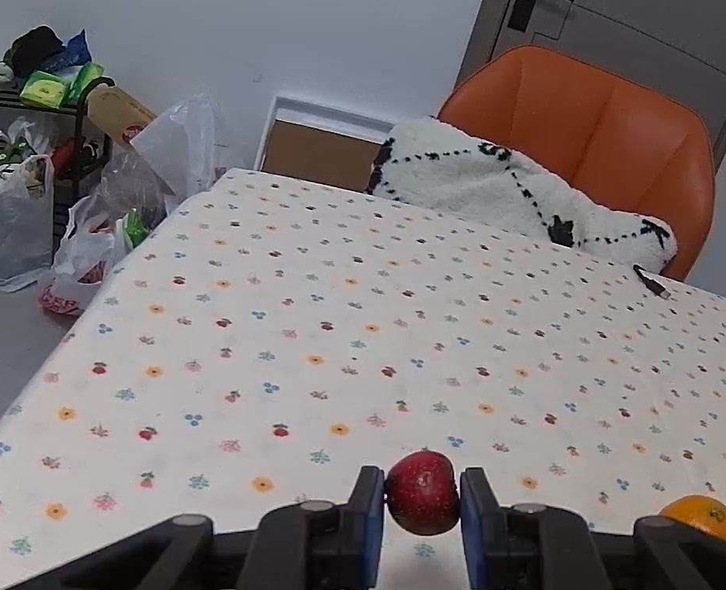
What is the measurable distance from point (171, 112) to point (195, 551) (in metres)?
1.543

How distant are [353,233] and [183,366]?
199 millimetres

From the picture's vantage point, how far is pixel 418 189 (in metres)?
0.851

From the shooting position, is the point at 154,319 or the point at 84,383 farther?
the point at 154,319

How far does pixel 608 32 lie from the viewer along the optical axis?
4.832 feet

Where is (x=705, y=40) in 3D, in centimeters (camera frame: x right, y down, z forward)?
(100.8, -80.3, 143.6)

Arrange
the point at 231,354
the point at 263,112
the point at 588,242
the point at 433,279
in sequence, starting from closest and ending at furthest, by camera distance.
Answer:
the point at 231,354 → the point at 433,279 → the point at 588,242 → the point at 263,112

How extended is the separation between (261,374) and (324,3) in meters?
1.507

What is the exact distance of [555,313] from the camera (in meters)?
0.401

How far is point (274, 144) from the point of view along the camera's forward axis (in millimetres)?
1620

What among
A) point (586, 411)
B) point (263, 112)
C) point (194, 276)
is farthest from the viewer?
point (263, 112)

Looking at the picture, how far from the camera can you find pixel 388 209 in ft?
1.608

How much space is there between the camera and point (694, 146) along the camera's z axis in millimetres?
826

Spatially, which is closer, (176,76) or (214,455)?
(214,455)

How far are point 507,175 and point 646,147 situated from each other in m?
0.264

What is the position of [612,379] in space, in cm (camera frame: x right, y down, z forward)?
(15.5, 5.2, 34.1)

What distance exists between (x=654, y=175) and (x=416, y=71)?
2.996ft

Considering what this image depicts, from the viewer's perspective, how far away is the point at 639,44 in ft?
4.839

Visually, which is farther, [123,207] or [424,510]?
[123,207]

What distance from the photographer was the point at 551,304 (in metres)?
0.411

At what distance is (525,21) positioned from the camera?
1.487 metres

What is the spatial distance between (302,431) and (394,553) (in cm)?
6.9

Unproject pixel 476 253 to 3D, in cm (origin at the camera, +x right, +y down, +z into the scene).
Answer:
(8.9, -3.3, 45.7)
